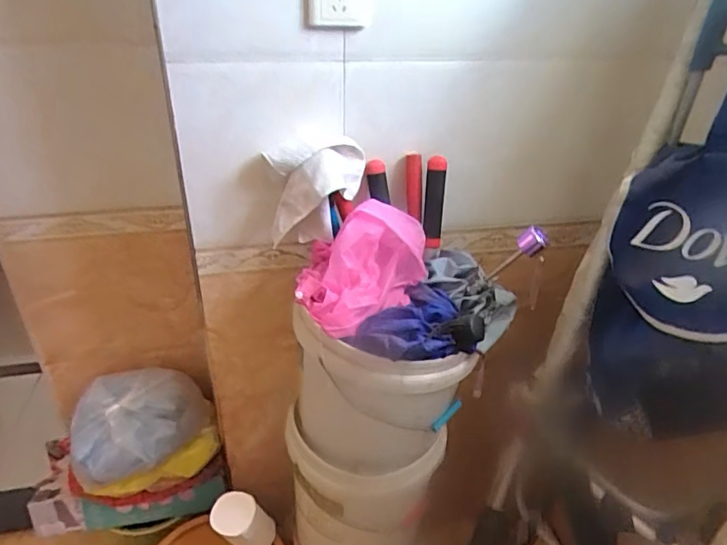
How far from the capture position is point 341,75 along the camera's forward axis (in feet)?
2.479

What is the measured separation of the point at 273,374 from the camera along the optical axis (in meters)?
1.040

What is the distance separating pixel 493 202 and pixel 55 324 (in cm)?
102.8

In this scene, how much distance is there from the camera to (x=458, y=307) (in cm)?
73.9

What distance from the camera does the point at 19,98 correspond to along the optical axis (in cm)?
88.3

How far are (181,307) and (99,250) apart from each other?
0.199 m

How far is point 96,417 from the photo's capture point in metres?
1.058

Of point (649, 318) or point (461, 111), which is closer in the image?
point (649, 318)

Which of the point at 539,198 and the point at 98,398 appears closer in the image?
the point at 98,398

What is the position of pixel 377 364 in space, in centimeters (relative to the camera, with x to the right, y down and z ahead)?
(1.9, 12.3, 70.2)

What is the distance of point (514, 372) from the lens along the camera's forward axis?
4.046ft

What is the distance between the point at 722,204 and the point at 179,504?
45.52 inches

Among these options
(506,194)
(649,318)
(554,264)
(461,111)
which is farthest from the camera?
(506,194)

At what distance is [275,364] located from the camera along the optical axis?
1.027m

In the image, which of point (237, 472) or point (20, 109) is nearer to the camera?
point (20, 109)

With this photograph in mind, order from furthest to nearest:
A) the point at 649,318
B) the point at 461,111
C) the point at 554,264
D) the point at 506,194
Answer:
the point at 506,194 > the point at 554,264 > the point at 461,111 > the point at 649,318

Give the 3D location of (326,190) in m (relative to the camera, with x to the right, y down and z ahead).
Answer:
(-0.054, -0.121, 0.772)

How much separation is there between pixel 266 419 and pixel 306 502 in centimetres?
22.4

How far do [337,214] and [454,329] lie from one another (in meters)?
0.286

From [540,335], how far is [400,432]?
525mm

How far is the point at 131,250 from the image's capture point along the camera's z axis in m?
1.078

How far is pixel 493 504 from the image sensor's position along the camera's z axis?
0.993 meters

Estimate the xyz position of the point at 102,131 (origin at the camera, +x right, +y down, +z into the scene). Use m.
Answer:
(-0.457, -0.248, 0.919)
